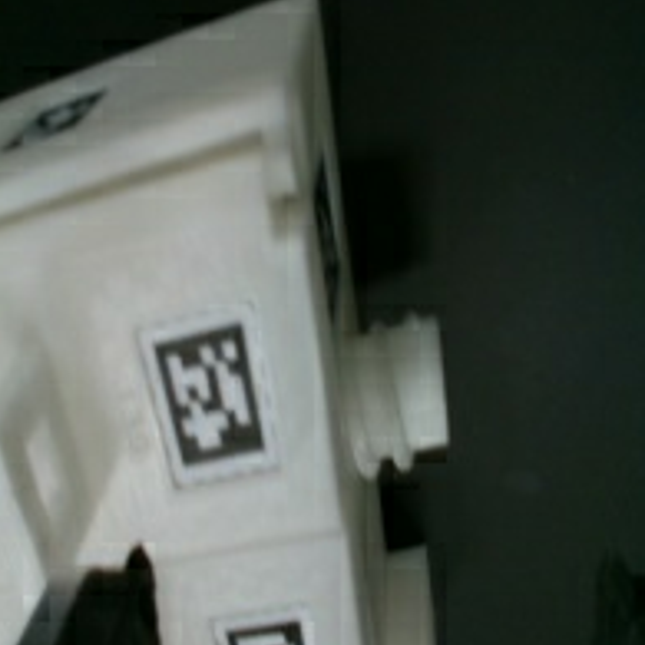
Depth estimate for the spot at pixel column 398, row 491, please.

about 0.191 m

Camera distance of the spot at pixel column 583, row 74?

about 0.144 m

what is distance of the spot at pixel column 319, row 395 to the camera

about 0.113 m

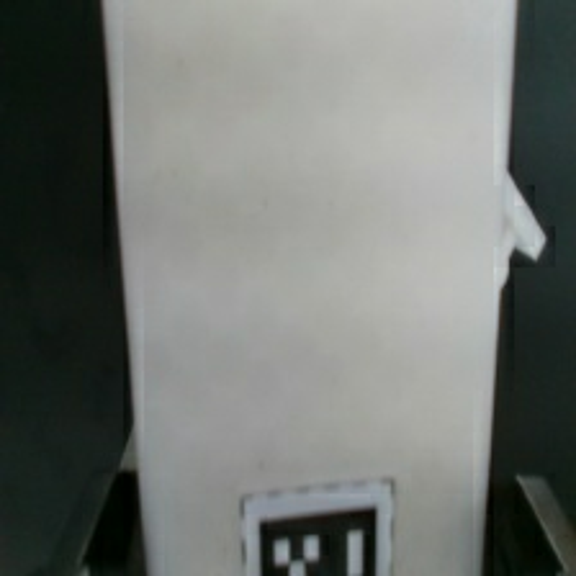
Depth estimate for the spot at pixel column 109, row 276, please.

about 0.220 m

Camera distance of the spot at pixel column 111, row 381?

about 0.229 m

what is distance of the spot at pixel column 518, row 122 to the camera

about 0.231 m

